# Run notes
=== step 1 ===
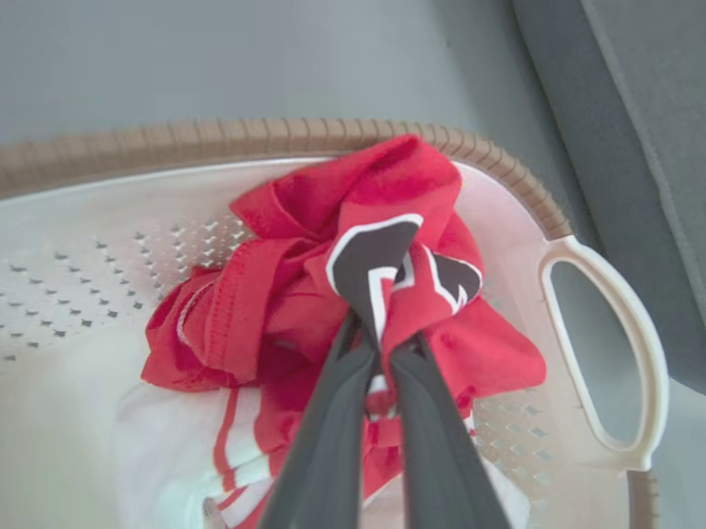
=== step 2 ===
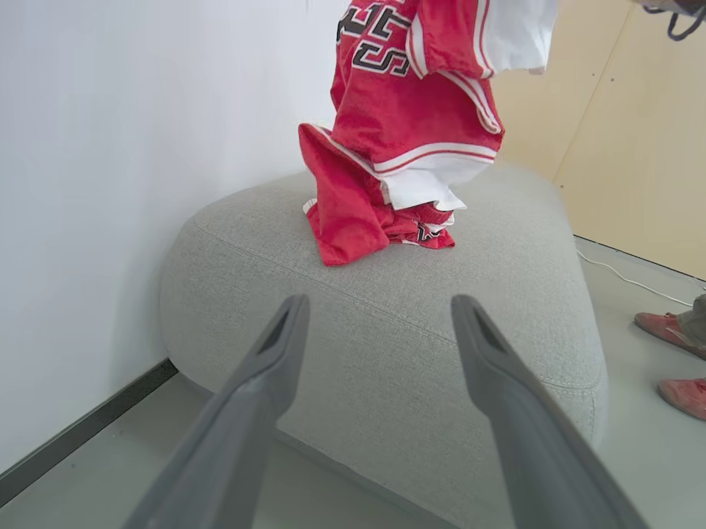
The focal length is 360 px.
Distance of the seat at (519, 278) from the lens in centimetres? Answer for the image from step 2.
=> The seat at (519, 278) sits about 40.7 cm away.
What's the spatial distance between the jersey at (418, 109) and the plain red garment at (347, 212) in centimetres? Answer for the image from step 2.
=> Close to 12.0 cm.
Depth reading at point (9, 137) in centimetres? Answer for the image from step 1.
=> Close to 20.1 cm.
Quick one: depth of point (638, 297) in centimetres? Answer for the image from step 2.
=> Approximately 124.3 cm.
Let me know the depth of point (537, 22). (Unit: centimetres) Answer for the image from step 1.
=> Depth: 32.0 cm.
